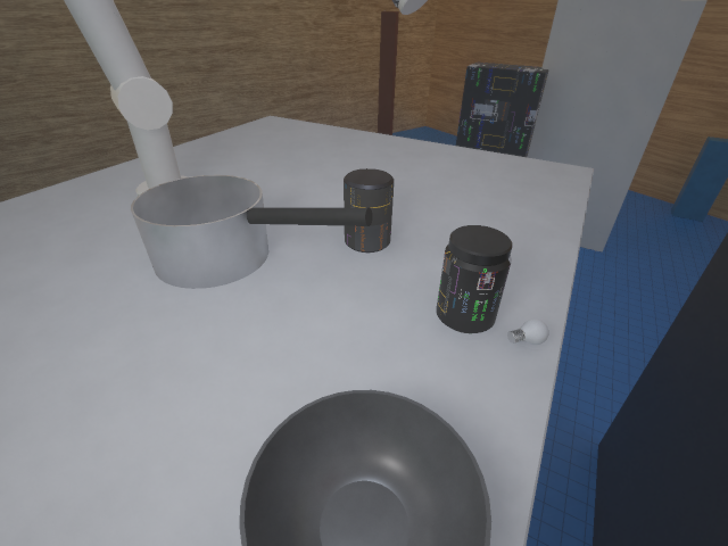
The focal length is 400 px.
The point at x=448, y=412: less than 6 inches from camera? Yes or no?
No

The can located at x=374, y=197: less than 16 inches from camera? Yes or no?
No

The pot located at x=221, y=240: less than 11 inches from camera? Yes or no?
No

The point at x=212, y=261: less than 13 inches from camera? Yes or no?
No

